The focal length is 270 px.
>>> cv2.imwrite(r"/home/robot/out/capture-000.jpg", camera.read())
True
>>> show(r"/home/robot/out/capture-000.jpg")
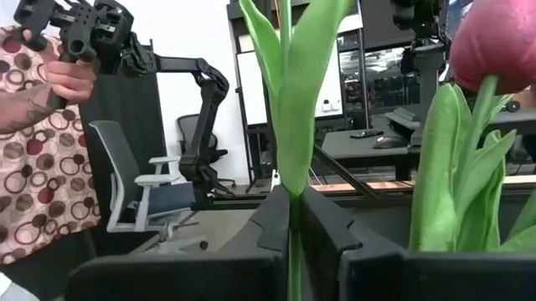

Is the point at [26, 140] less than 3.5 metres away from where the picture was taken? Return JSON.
{"estimate": true}

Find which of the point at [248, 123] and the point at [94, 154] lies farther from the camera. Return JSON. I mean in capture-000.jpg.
{"estimate": "point at [248, 123]"}

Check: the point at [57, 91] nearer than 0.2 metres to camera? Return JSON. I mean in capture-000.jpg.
{"estimate": false}

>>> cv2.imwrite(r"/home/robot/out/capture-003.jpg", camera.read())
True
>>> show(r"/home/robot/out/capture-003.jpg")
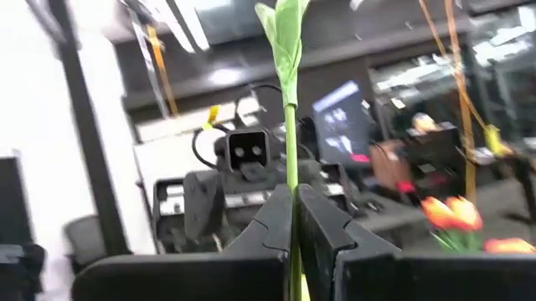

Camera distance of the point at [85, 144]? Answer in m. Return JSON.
{"estimate_m": 0.56}

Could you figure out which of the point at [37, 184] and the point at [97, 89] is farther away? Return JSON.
{"estimate": "point at [97, 89]"}

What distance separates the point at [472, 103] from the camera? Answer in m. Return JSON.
{"estimate_m": 3.76}

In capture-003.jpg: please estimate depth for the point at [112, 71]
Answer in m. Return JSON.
{"estimate_m": 3.48}

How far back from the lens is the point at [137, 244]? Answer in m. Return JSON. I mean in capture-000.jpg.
{"estimate_m": 2.30}

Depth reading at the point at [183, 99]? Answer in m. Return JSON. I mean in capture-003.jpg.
{"estimate_m": 3.51}

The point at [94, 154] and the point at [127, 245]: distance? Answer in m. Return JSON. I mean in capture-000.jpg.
{"estimate_m": 0.79}

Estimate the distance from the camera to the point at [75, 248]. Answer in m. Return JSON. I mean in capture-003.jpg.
{"estimate_m": 2.97}

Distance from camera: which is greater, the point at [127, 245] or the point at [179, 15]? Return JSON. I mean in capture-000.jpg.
{"estimate": "point at [179, 15]"}

